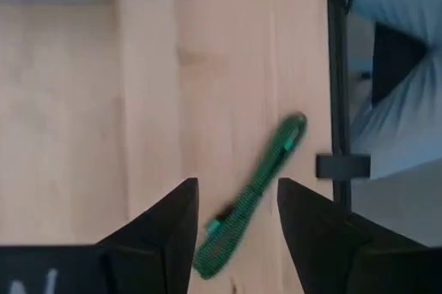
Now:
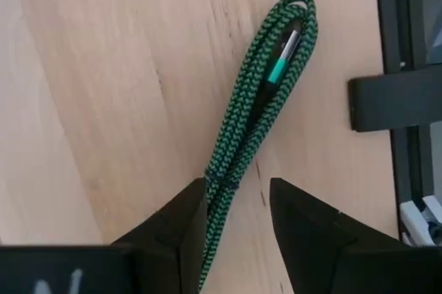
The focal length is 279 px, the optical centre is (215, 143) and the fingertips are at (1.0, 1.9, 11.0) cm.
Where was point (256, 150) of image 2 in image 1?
[273, 180]
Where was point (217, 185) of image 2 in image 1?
[254, 193]
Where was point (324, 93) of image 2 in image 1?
[306, 158]
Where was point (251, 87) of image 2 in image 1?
[277, 150]
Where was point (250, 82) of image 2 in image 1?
[277, 148]
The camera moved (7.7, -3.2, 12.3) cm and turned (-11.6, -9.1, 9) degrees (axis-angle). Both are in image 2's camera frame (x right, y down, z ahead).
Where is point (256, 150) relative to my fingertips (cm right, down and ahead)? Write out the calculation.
Same point in image 1: (273, 180)
Lens distortion: small
Corrected for the turn = (273, 180) rotated by (11.6, 9.1, -9) degrees = (322, 110)
Parallax in x = 322 − 256 = 66 px
Pixels from centre = 322 − 215 = 107 px
Depth = (focal length × move right − pixels from centre × move ahead) / parallax = (279 × 7.7 − 107 × 12.3) / 66 = (2148.3 − 1316.1) / 66 = 832.2 / 66 = 12.6 cm
Right of the camera = (x − centre x) × depth / focal length = (256 − 215) × 12.6 / 279 = 1.9 cm
Down from the camera = (y − centre y) × depth / focal length = (150 − 143) × 12.6 / 279 = 0.3 cm
Offset = (right, down, depth) − fingertips = (1.9, 0.3, 12.6) − (1.0, 1.9, 11.0) = (0.9, -1.6, 1.6) cm
Between the fingers? no
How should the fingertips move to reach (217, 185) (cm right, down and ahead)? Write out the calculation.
Same point in image 1: (254, 193)
Lens distortion: small
Corrected for the turn = (254, 193) rotated by (11.6, 9.1, -9) degrees = (303, 126)
Parallax in x = 303 − 217 = 86 px
Pixels from centre = 303 − 215 = 88 px
Depth = (focal length × move right − pixels from centre × move ahead) / parallax = (279 × 7.7 − 88 × 12.3) / 86 = (2148.3 − 1082.4) / 86 = 1065.9 / 86 = 12.4 cm
Right of the camera = (x − centre x) × depth / focal length = (217 − 215) × 12.4 / 279 = 0.1 cm
Down from the camera = (y − centre y) × depth / focal length = (185 − 143) × 12.4 / 279 = 1.9 cm
Offset = (right, down, depth) − fingertips = (0.1, 1.9, 12.4) − (1.0, 1.9, 11.0) = (-0.9, 0.0, 1.4) cm
Between the fingers? maybe
